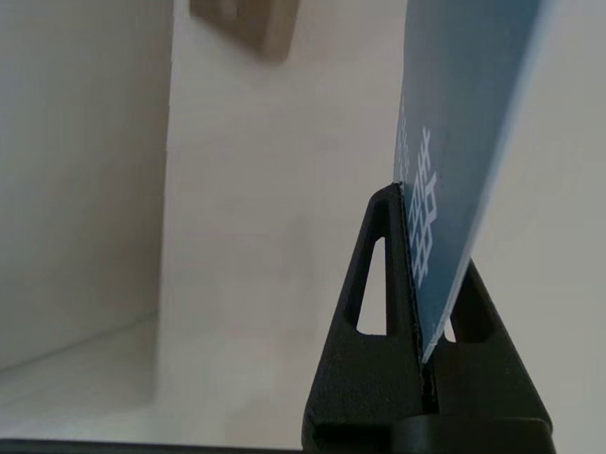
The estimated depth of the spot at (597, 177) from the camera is 19 centimeters.
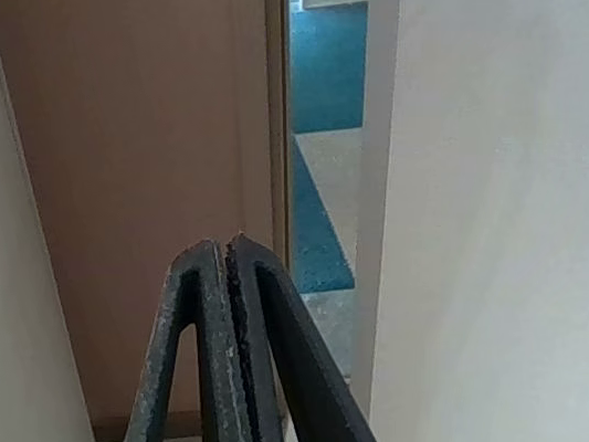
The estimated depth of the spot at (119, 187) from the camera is 89 centimeters.
